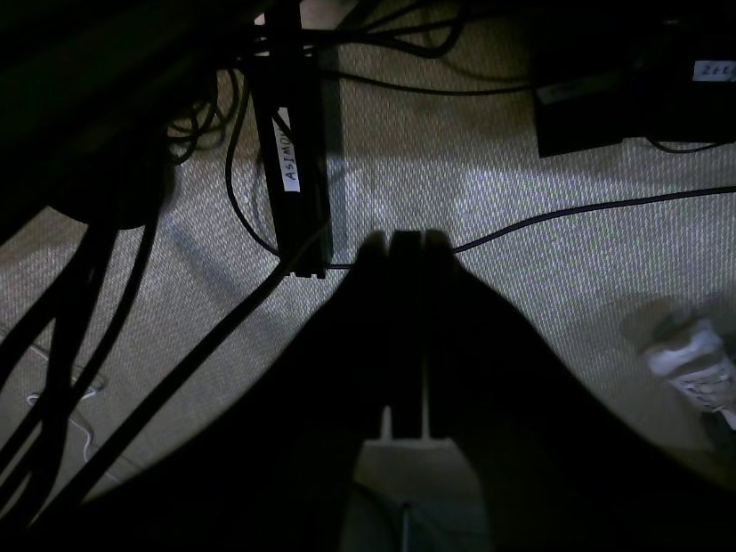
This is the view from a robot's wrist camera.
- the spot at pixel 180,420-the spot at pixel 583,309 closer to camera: The spot at pixel 583,309.
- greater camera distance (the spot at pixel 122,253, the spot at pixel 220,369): The spot at pixel 220,369.
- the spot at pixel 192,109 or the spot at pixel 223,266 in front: The spot at pixel 192,109.
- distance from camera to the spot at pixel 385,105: 59.1 centimetres.
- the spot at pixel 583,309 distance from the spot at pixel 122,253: 70.7 centimetres.
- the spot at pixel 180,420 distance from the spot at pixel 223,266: 43.2 centimetres.
